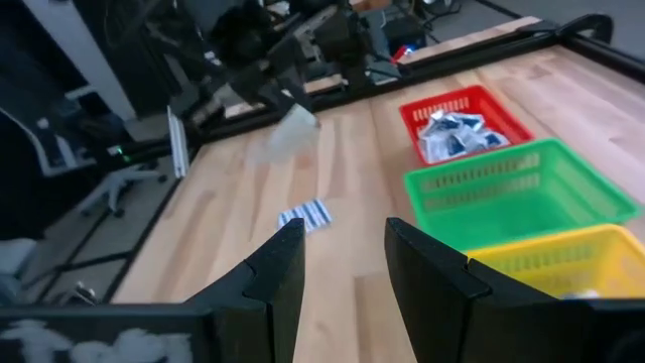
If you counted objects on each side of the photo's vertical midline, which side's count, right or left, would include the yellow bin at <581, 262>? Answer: right
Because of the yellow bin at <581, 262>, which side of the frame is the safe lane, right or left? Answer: left
